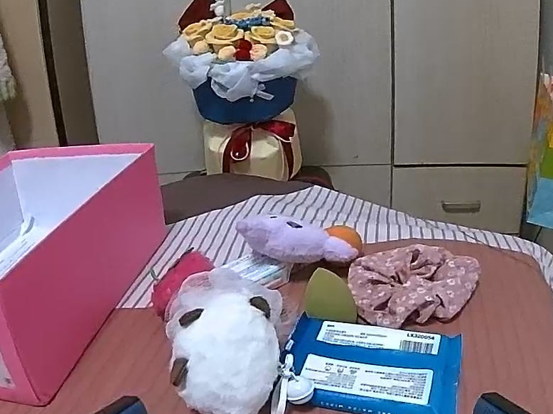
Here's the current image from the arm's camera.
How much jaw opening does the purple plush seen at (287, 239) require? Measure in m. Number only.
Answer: 0.038
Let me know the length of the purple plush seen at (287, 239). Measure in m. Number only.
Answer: 0.109
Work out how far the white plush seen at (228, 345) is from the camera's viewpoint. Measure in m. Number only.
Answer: 0.327
